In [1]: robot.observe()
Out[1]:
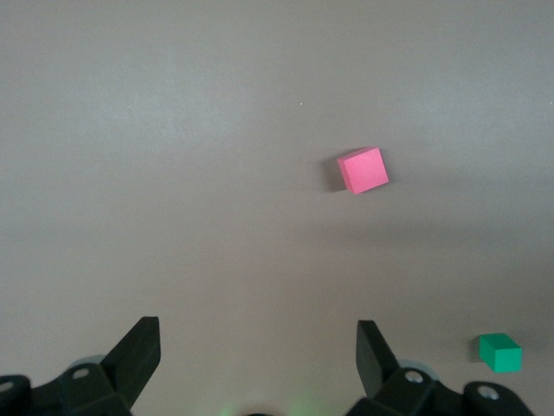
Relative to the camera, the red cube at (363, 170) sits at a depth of 54.2 centimeters.
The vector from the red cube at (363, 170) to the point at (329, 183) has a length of 7.9 centimeters.
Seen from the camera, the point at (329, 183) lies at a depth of 60.5 centimeters.
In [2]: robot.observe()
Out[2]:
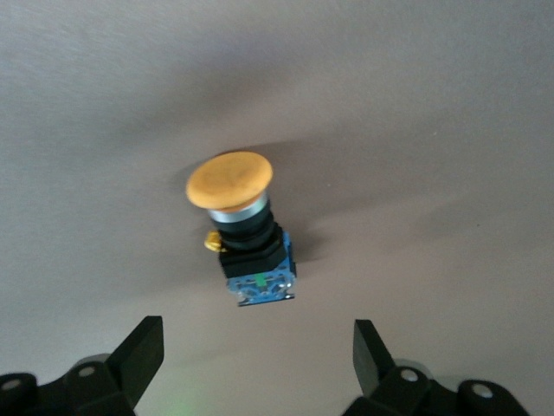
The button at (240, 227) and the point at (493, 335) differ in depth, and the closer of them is the button at (240, 227).
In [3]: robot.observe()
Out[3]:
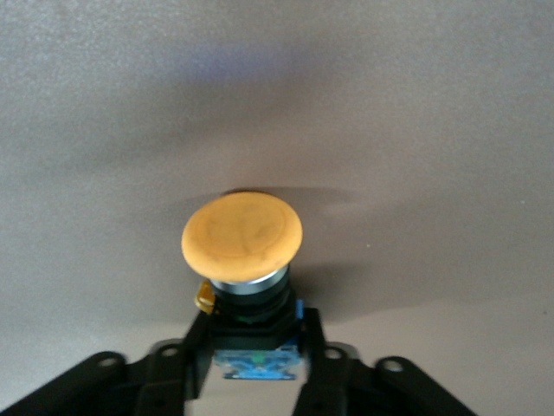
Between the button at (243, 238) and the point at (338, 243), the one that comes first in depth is the button at (243, 238).
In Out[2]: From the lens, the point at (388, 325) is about 24.4 centimeters away.
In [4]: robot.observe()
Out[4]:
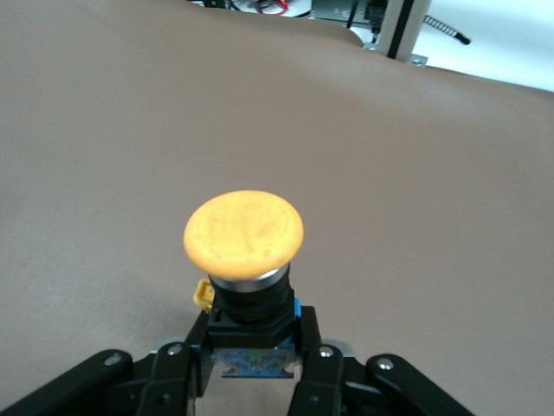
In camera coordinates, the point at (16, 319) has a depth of 21.6 centimeters.
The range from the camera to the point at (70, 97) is 35.0 centimeters.
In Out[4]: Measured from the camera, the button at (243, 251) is 9.8 centimeters away.
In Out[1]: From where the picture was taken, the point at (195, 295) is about 65.0 centimeters away.
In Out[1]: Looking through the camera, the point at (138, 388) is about 12.7 centimeters away.
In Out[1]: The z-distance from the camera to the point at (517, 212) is 61.8 centimeters.
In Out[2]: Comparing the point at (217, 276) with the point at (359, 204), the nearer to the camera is the point at (359, 204).
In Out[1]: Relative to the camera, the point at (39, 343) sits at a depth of 67.1 centimeters.
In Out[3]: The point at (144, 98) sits 10.2 centimeters from the camera.
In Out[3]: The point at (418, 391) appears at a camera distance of 9.6 centimeters.
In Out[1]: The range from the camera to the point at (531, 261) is 63.8 centimeters.
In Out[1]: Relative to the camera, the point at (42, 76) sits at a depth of 56.5 centimeters.
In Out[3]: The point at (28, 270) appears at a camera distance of 15.1 centimeters.
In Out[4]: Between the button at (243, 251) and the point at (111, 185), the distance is 22.8 centimeters.
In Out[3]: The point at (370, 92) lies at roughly 9.8 centimeters from the camera.
